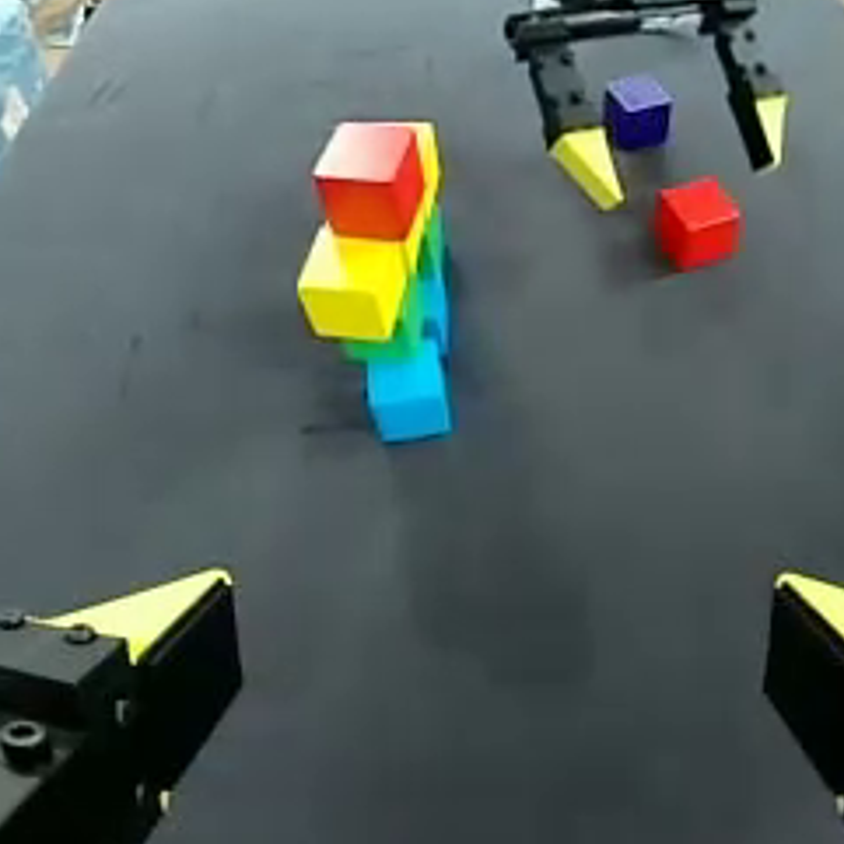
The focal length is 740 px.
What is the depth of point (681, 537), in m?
0.281
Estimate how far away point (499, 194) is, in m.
0.406
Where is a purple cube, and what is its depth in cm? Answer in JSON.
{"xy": [642, 106], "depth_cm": 40.1}
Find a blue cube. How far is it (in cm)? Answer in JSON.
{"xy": [407, 390], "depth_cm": 29.6}
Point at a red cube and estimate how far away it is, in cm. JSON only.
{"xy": [369, 176], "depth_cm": 24.5}
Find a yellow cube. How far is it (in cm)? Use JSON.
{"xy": [351, 281], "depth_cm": 25.6}
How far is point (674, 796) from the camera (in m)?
0.217
